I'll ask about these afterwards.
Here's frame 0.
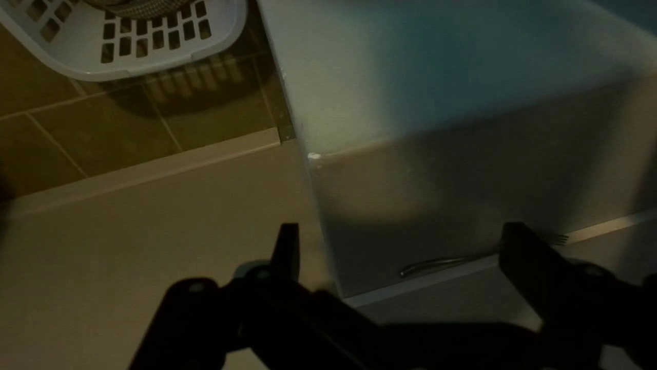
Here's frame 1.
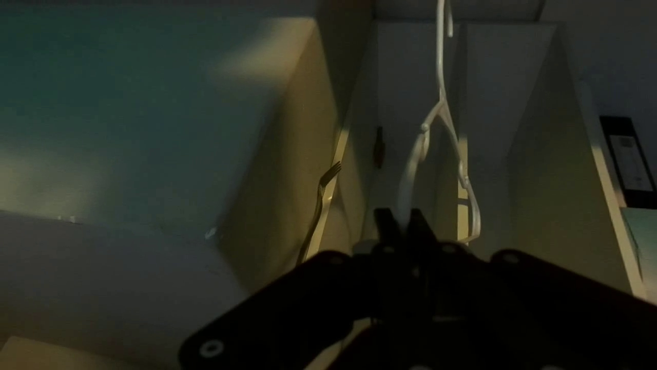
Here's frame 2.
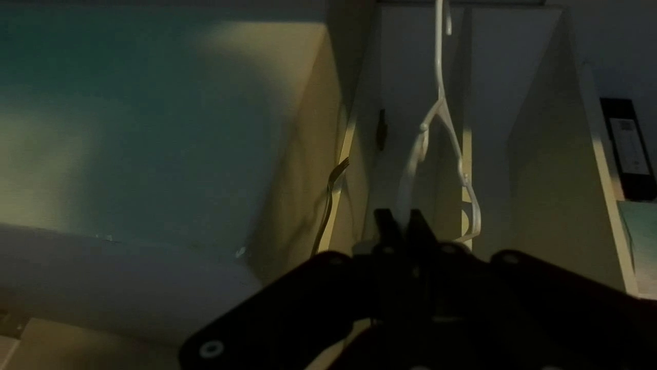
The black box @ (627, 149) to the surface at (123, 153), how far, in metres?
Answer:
As the crow flies, the black box @ (627, 149) to the surface at (123, 153) is 0.968 m.
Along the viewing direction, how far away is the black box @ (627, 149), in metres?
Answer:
The black box @ (627, 149) lies at roughly 0.825 m from the camera.
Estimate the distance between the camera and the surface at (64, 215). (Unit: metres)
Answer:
The estimated depth of the surface at (64, 215) from the camera is 0.297 m.
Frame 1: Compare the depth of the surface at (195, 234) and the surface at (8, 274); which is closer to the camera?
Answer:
Comparing the surface at (195, 234) and the surface at (8, 274), the smaller distance from the camera belongs to the surface at (195, 234).
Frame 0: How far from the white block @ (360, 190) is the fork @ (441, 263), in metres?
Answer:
A string stretched from the fork @ (441, 263) to the white block @ (360, 190) would measure 0.167 m.
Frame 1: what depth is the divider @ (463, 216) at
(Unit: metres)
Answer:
The camera is separated from the divider @ (463, 216) by 0.501 m.
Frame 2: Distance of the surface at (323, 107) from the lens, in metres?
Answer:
The depth of the surface at (323, 107) is 0.443 m.
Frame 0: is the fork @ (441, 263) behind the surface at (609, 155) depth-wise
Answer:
yes
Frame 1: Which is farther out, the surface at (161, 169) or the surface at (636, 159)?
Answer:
Between the surface at (161, 169) and the surface at (636, 159), the more distant from the lens is the surface at (636, 159).
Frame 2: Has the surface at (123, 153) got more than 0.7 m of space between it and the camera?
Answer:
no
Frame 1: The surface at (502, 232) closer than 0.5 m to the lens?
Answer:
no
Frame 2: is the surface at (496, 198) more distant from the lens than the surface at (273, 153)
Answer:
yes
